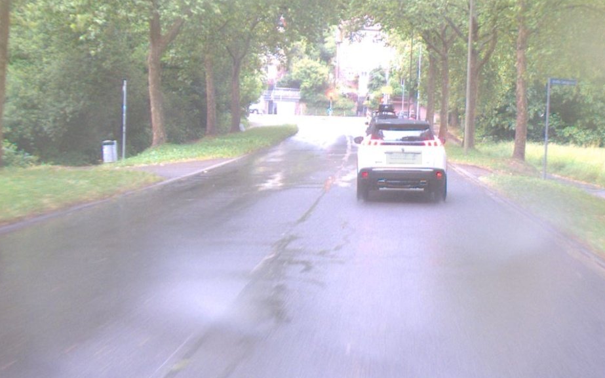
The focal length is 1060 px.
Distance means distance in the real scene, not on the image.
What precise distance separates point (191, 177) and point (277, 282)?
55.5 ft

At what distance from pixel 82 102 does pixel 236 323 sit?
40746 millimetres

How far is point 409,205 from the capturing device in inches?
766

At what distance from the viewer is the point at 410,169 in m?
19.6

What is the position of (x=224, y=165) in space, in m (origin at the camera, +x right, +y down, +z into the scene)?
(-2.44, -0.73, 34.06)

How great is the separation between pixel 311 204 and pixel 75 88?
3083cm

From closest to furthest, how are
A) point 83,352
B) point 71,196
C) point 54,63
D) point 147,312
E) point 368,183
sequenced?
point 83,352 < point 147,312 < point 71,196 < point 368,183 < point 54,63

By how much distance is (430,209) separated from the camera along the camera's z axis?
19.6m

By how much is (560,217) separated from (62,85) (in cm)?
3642

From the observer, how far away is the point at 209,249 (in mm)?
12507

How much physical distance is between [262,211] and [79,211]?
335cm

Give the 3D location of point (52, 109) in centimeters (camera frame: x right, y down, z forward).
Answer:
(-1098, -340, 4846)

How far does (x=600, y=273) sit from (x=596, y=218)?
5.17m

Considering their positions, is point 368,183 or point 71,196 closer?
point 71,196

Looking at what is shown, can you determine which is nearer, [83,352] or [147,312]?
[83,352]

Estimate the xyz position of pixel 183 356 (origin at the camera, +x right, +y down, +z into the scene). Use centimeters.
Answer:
(-73, 99, 681)

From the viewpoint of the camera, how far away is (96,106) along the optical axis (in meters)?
49.0

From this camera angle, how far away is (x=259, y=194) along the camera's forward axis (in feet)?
70.5

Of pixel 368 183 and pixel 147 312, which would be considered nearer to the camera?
pixel 147 312

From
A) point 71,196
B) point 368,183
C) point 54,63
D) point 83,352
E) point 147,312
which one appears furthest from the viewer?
point 54,63

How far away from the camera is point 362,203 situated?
19.2 metres

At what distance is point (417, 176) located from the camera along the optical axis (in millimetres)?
19646

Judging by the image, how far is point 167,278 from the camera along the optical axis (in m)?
10.3
